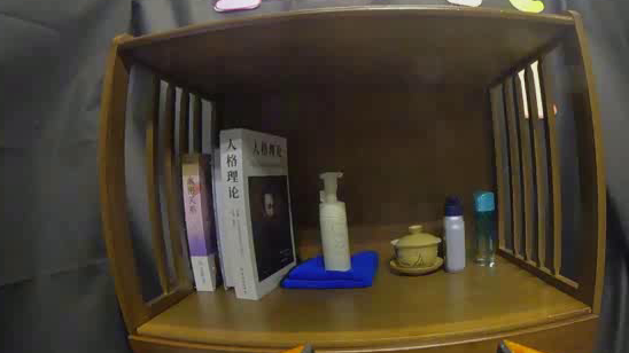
If you measured from the camera, would the point at (305, 159) or the point at (522, 60) be closer? Use a full sentence. -> Of the point at (305, 159) and the point at (522, 60), the camera is closer to the point at (522, 60).
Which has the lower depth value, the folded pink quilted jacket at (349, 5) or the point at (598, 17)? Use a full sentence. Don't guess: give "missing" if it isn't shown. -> missing
Depth check: is the point at (532, 224) in front of the cabinet at (356, 335) from the camera's point of view? Don't guess: give "missing" if it isn't shown. -> no
